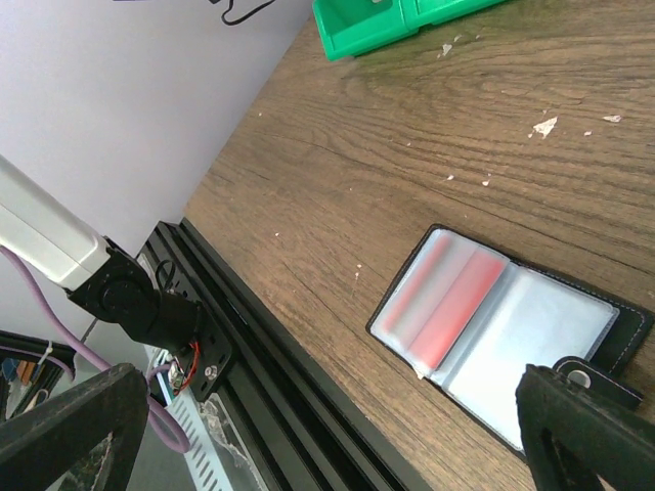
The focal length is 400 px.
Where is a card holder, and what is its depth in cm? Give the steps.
Location: (469, 312)
Edges: (455, 400), (545, 270)
Size in pixels = sqrt((545 - 455)^2 + (400 - 270)^2) = 158 px
Actual size ≈ 9.9 cm
Depth = focal length * actual size / size in pixels = 400 * 9.9 / 158 = 25.1 cm
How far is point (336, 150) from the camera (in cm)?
45.9
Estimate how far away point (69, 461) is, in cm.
6.9
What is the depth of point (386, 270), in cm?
34.1
